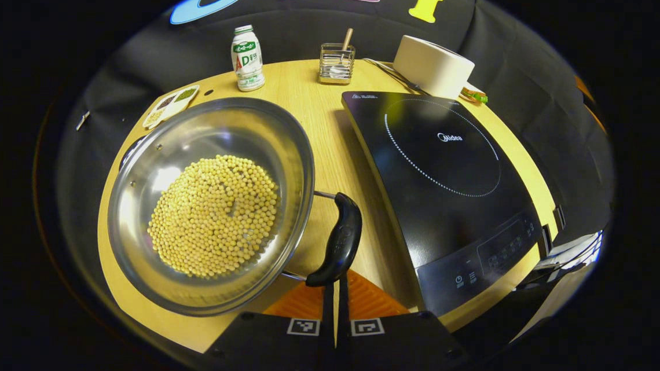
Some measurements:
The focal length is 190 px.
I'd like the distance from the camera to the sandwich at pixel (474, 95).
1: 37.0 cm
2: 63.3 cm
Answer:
1: 37.0 cm
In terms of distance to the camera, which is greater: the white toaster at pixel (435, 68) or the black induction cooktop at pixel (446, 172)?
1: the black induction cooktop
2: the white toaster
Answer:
2: the white toaster
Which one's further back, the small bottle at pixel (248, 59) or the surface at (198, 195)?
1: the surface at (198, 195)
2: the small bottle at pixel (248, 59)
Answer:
2: the small bottle at pixel (248, 59)
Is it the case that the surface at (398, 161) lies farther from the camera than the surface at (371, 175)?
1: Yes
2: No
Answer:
2: No
